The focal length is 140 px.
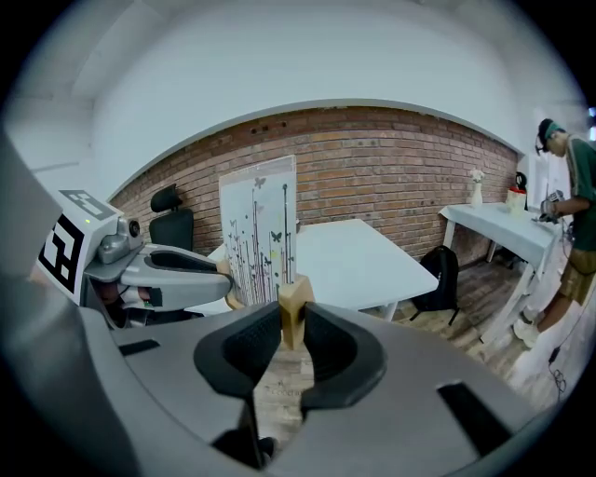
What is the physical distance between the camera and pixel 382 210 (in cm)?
86.8

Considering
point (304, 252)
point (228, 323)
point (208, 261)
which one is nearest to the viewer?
point (228, 323)

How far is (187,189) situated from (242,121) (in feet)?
2.154

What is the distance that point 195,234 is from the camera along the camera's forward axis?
3.391 feet

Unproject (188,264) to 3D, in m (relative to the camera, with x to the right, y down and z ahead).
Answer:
(-0.123, 0.033, 0.135)

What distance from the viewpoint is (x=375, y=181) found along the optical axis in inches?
31.76

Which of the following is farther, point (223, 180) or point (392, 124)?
point (392, 124)

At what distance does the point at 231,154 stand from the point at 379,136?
0.960 metres

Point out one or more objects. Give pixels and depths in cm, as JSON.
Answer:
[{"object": "panel", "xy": [261, 233], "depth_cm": 10.7}]

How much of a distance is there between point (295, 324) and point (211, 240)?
3.826ft

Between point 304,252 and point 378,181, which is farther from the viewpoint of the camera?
point 378,181

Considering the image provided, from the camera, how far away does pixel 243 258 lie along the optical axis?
120 millimetres

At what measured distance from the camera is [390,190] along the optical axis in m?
0.818

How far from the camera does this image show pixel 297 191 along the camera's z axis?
0.869 metres

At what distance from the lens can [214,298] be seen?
4.60 inches

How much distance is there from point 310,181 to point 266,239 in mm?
819

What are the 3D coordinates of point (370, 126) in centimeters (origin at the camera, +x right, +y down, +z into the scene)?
(45.2, -67.6, 68.7)

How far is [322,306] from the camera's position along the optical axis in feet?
0.315
